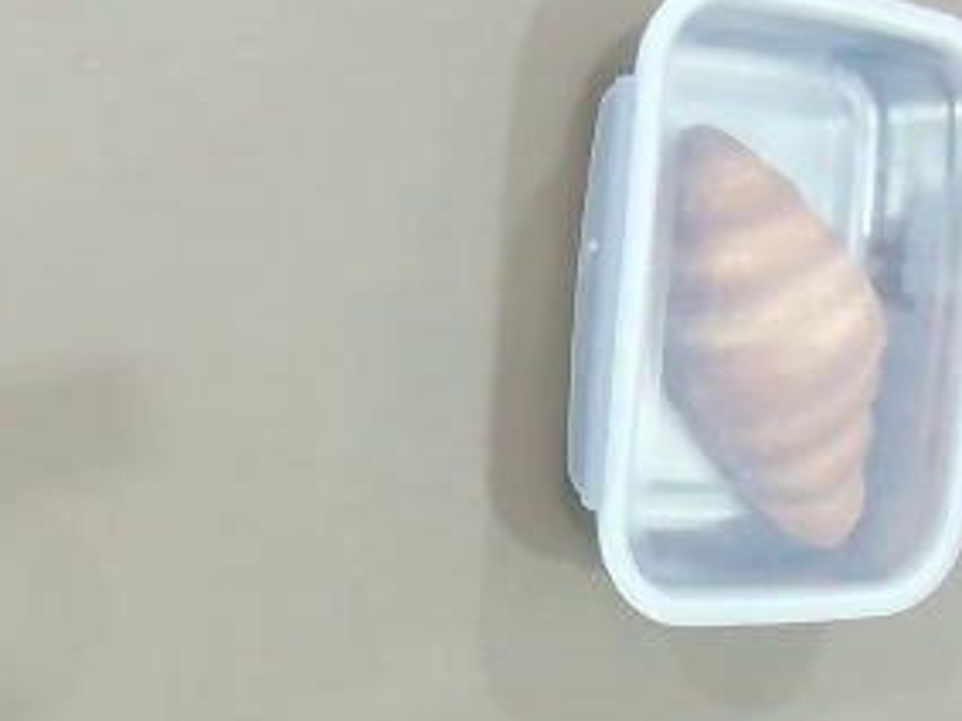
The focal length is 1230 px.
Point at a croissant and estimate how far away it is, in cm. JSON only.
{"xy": [773, 328], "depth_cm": 41.4}
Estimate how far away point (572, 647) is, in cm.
42.5
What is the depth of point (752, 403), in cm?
41.8
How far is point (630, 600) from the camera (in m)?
0.393
